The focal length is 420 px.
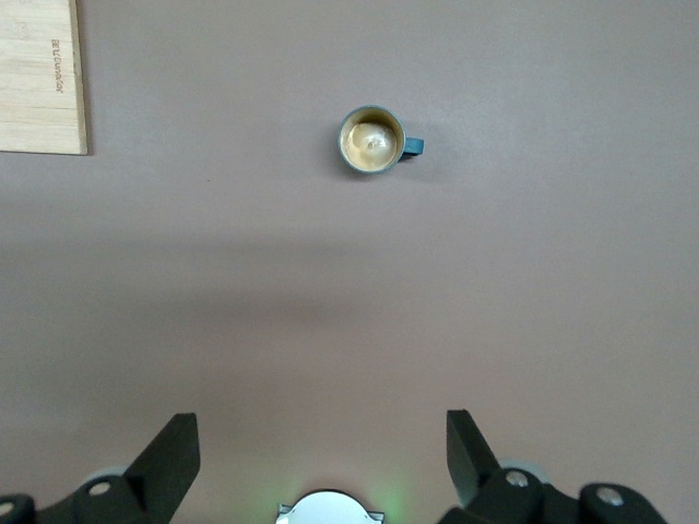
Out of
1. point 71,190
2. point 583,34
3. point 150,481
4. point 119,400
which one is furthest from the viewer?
point 119,400

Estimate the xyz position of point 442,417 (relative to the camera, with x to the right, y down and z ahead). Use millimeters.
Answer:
(148, 252, 689)

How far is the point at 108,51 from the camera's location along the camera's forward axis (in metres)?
0.607

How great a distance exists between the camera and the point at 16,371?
0.718 meters

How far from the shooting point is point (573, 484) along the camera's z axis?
69.9cm

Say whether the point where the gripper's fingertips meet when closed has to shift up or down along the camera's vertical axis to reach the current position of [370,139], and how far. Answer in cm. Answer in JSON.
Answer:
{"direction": "up", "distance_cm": 23.4}

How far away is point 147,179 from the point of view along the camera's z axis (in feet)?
2.100

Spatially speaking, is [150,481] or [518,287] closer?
[150,481]

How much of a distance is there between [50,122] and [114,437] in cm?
52.6

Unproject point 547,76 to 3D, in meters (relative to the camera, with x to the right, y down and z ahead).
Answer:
(0.270, -0.258, 0.579)

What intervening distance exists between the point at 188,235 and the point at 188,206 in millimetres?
44

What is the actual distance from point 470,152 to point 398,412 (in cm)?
42.3

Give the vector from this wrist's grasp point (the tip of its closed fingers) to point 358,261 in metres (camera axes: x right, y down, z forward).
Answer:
(0.021, -0.063, 0.483)

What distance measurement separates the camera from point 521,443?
2.264 feet

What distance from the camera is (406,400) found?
68.6 cm

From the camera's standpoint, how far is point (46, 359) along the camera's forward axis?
71.0 cm

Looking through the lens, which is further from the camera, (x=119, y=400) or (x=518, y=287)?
(x=119, y=400)

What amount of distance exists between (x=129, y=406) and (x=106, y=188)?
1.210 feet

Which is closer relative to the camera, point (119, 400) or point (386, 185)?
point (386, 185)

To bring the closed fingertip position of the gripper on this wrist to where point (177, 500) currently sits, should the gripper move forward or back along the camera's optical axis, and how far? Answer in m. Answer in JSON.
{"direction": "back", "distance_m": 0.034}

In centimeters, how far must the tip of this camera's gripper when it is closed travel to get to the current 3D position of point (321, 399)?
55.7

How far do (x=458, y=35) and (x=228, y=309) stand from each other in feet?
1.724

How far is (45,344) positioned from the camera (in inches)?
27.75

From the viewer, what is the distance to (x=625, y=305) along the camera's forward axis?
63.5 centimetres

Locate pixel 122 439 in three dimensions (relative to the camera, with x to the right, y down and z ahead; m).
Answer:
(-0.401, 0.308, 0.732)

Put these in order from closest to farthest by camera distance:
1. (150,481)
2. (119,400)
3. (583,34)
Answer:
1. (150,481)
2. (583,34)
3. (119,400)

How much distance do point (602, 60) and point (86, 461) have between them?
1.044 metres
